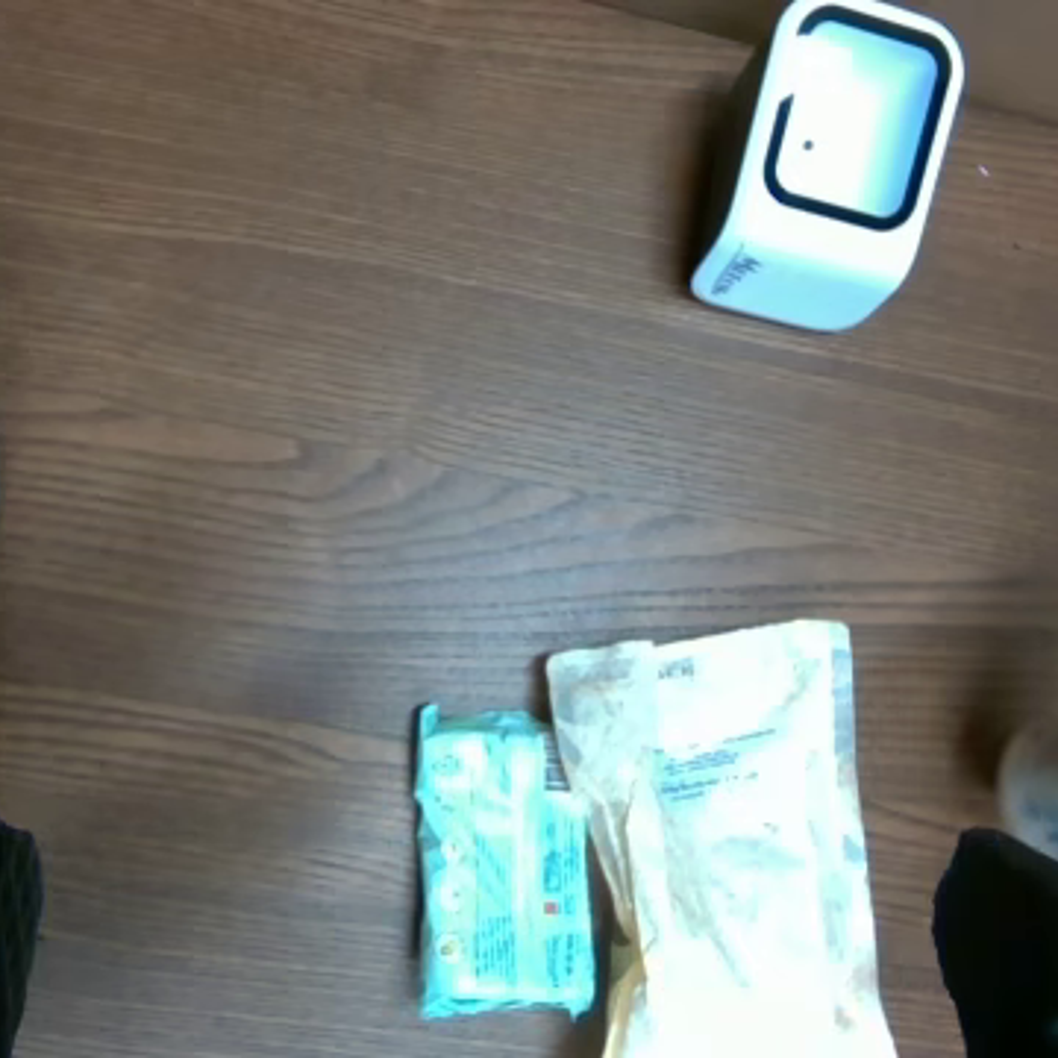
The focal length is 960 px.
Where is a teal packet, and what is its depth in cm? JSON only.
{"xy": [506, 956], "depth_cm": 38.4}
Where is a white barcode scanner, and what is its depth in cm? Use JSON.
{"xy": [844, 98], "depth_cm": 41.4}
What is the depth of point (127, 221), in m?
0.432
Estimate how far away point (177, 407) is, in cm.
42.4
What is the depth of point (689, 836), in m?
0.400
